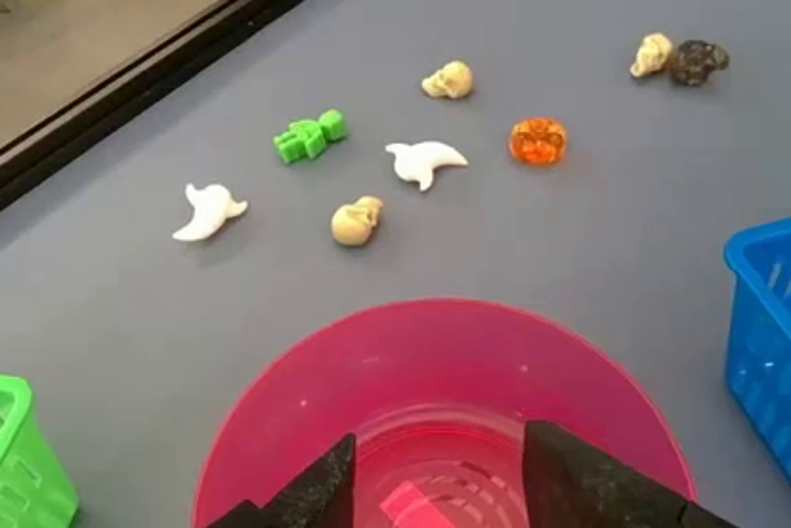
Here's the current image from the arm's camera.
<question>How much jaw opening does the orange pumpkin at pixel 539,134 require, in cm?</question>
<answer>My estimate is 2.4 cm.</answer>
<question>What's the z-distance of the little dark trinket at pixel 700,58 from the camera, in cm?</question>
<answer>Depth: 27.9 cm.</answer>
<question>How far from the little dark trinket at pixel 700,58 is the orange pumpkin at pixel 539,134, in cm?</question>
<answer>Roughly 8.7 cm.</answer>
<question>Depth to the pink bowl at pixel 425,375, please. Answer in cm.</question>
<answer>I'd say 19.3 cm.</answer>
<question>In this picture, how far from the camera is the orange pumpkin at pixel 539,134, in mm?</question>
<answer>268 mm from the camera.</answer>
